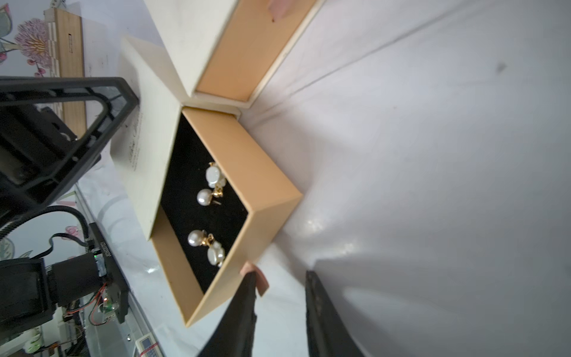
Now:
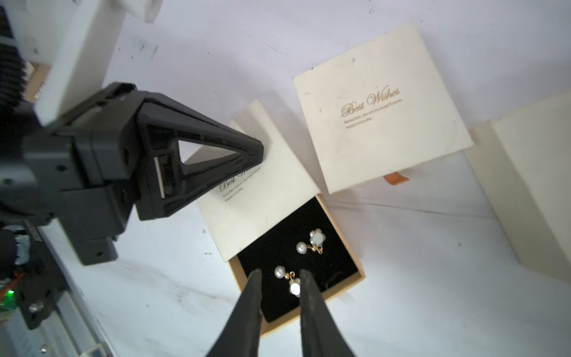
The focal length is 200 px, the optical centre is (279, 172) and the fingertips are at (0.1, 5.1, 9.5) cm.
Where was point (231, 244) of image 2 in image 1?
[146, 218]
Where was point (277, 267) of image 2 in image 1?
[191, 233]
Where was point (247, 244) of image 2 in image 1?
[155, 214]
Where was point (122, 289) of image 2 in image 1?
[147, 285]
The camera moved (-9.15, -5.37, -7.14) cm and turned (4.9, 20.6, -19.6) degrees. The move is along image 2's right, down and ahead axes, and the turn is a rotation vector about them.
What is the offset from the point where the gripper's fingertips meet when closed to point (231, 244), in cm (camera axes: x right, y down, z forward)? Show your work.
Same point in image 1: (146, 218)
Lens distortion: small
With the camera's turn undone = (146, 218) rotated by (-4.9, -20.6, 19.6) degrees = (-19, 175)
Disparity in x = -19 - 231 = -250 px
Pixels from centre = -19 - 279 = -298 px
Depth = (focal length * move right - pixels from centre * move ahead) / disparity = (200 * (-9.15) - (-298) * (-7.14)) / (-250) = (-1830 - 2127.72) / (-250) = -3957.72 / (-250) = 15.8 cm
Right of the camera ≈ -3.8 cm
Down from the camera ≈ 5.3 cm
From the fingertips = (right, down, depth) - fingertips = (-3.8, 5.3, 15.8) - (0.1, 5.1, 9.5) = (-3.9, 0.2, 6.3) cm
Between the fingers? no
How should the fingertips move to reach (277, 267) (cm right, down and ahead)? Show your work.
Same point in image 1: (191, 233)
Lens distortion: small
With the camera's turn undone = (191, 233) rotated by (-4.9, -20.6, 19.6) degrees = (53, 214)
Disparity in x = 53 - 277 = -224 px
Pixels from centre = 53 - 279 = -226 px
Depth = (focal length * move right - pixels from centre * move ahead) / disparity = (200 * (-9.15) - (-226) * (-7.14)) / (-224) = (-1830 - 1613.64) / (-224) = -3443.64 / (-224) = 15.4 cm
Right of the camera ≈ -0.1 cm
Down from the camera ≈ 6.9 cm
From the fingertips = (right, down, depth) - fingertips = (-0.1, 6.9, 15.4) - (0.1, 5.1, 9.5) = (-0.2, 1.8, 5.9) cm
Between the fingers? no
